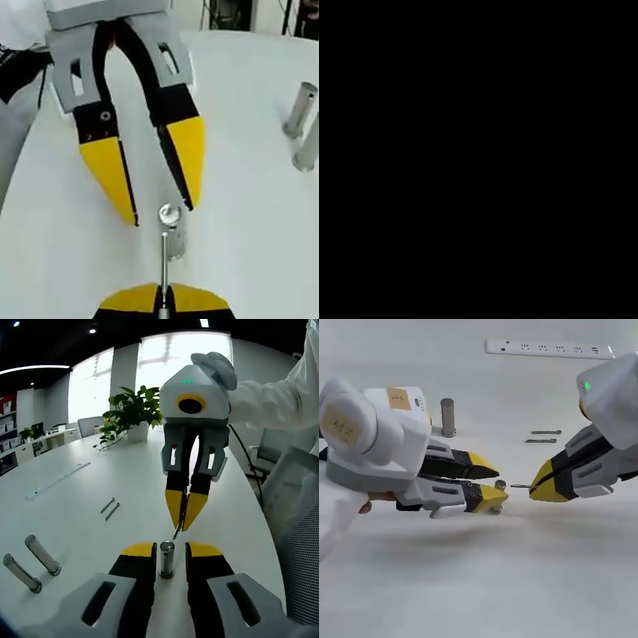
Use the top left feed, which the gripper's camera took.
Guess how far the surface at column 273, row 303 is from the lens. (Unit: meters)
0.142 meters

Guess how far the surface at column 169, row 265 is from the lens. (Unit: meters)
0.169 meters

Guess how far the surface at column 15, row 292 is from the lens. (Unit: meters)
0.154 meters

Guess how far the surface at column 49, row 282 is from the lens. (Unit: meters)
0.161 meters

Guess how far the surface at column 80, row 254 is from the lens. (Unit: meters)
0.177 meters

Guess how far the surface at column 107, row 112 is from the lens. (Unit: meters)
0.125 meters

